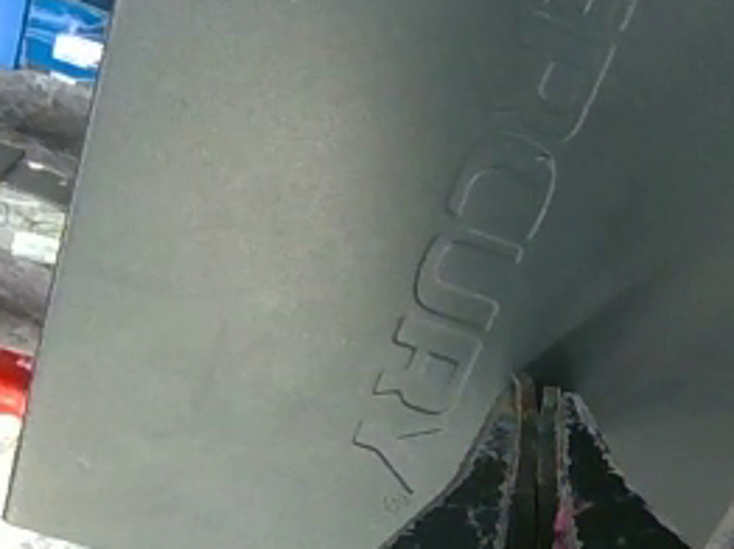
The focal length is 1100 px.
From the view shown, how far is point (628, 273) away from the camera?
138 millimetres

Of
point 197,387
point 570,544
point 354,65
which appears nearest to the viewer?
point 570,544

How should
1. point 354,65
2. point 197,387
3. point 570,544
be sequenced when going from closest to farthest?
point 570,544
point 354,65
point 197,387

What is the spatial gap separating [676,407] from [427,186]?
4.7cm

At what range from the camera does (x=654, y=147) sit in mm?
129

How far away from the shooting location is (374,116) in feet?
0.43

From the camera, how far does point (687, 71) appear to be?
12.4 centimetres

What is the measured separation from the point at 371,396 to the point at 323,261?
2.1 cm

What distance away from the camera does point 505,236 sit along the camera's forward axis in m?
0.14

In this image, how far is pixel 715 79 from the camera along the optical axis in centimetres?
12.4

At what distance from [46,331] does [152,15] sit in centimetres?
4.8

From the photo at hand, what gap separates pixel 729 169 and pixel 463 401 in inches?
1.91

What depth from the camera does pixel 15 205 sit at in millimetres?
157

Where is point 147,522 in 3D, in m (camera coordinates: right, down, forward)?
(-0.031, 0.036, 0.168)

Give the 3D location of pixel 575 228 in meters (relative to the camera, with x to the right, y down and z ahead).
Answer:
(0.026, -0.006, 0.136)

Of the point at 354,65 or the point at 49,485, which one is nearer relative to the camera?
the point at 354,65

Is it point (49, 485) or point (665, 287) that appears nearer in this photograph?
point (665, 287)

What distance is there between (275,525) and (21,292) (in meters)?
0.06

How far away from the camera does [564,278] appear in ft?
0.46

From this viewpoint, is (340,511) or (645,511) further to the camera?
(340,511)

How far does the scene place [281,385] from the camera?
0.15 metres

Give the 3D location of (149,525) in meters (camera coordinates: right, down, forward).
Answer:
(-0.031, 0.037, 0.169)

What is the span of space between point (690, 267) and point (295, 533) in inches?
2.81
